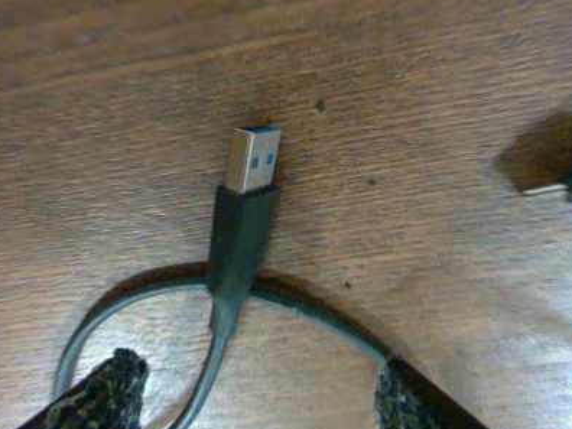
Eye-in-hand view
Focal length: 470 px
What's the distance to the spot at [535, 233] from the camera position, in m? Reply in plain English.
The estimated depth of the spot at [535, 233] from the camera is 0.106 meters.
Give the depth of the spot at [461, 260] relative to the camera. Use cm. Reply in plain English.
The camera is separated from the spot at [461, 260] by 11.1 centimeters.
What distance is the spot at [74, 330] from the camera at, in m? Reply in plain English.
The spot at [74, 330] appears at a camera distance of 0.130 meters.
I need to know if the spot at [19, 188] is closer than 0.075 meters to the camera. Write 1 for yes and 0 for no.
0
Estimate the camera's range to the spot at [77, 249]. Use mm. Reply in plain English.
In camera coordinates, the spot at [77, 249] has a depth of 120 millimeters.
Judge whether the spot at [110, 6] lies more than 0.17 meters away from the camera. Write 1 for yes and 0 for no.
0
